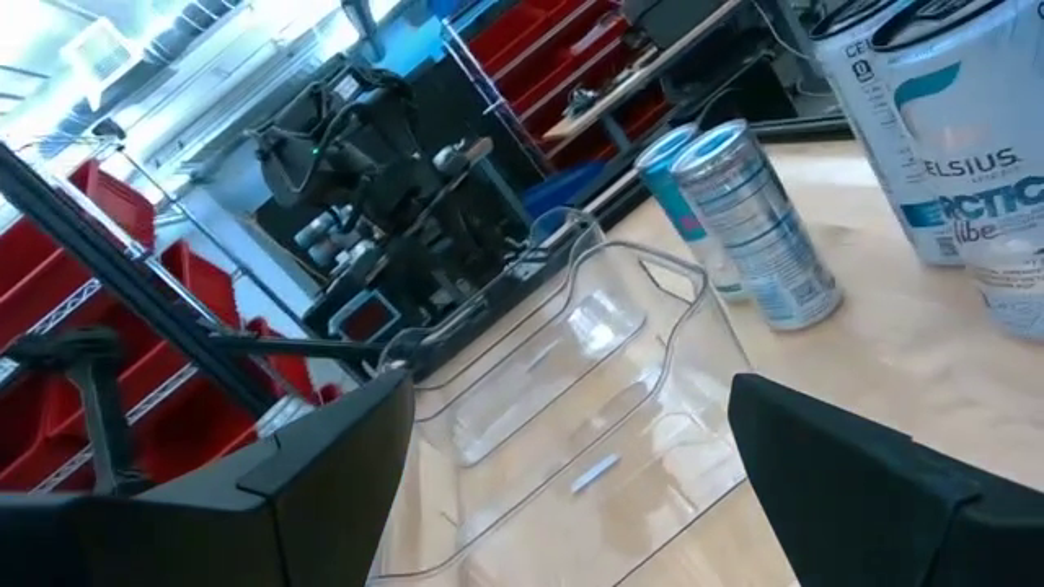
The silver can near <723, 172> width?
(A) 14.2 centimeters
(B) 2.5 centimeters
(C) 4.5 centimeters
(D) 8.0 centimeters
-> (C)
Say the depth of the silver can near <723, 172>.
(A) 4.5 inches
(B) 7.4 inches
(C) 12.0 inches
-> (C)
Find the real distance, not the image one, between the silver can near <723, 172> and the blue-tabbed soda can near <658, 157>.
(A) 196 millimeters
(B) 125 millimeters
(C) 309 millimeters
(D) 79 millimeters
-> (D)
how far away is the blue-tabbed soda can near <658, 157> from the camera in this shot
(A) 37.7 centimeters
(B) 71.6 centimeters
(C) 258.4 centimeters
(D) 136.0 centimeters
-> (A)
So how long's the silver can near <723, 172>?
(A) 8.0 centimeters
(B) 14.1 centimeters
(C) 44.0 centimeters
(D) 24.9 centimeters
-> (B)
